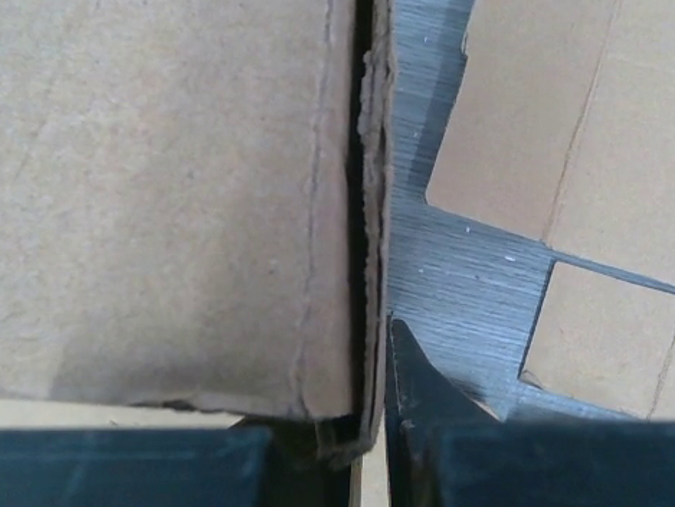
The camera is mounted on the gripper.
Give an estimate of the distance between the spot at pixel (7, 159) and the spot at pixel (405, 418). (Unit: cm) Digits only.
Answer:
7
i need the depth for the spot at pixel (521, 385)
(Unit: cm) Digits only.
Answer:
24
I'd like the distance from the camera to the spot at pixel (613, 137). (Unit: cm) Digits only.
Answer:
23
Work out how far the spot at pixel (419, 258) is from the camera's viewpoint. (Unit: cm) Digits only.
Answer:
24
Checking: how far is the spot at pixel (7, 159) from my camera right now? (Unit: cm) Digits only.
Answer:
8
Taking depth into account, what's the distance between the spot at pixel (403, 94) and the spot at pixel (521, 385)? (Unit: cm) Digits only.
Answer:
13
